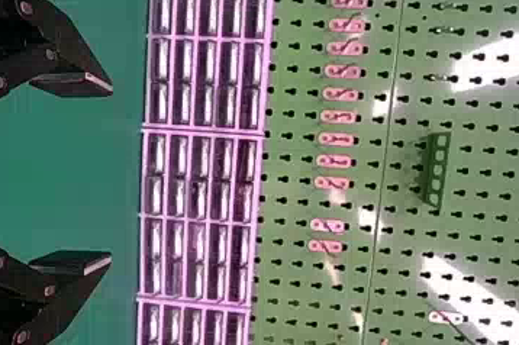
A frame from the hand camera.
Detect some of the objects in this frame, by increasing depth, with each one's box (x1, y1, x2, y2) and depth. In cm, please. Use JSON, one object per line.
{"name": "pink plastic hook", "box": [329, 19, 365, 33], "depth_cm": 68.0}
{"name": "pink plastic hook", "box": [326, 39, 365, 57], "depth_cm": 68.2}
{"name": "pink plastic hook", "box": [325, 64, 362, 80], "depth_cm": 68.9}
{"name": "pink plastic hook", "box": [323, 87, 360, 101], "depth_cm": 69.4}
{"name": "pink plastic hook", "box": [320, 110, 358, 125], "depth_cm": 70.1}
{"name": "pink plastic hook", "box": [317, 132, 355, 146], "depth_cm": 70.6}
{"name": "pink plastic hook", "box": [316, 154, 352, 168], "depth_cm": 70.9}
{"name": "pink plastic hook", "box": [315, 177, 351, 190], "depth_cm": 71.5}
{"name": "pink plastic hook", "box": [310, 217, 345, 235], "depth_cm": 72.1}
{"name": "pink plastic hook", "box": [309, 241, 342, 254], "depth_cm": 72.7}

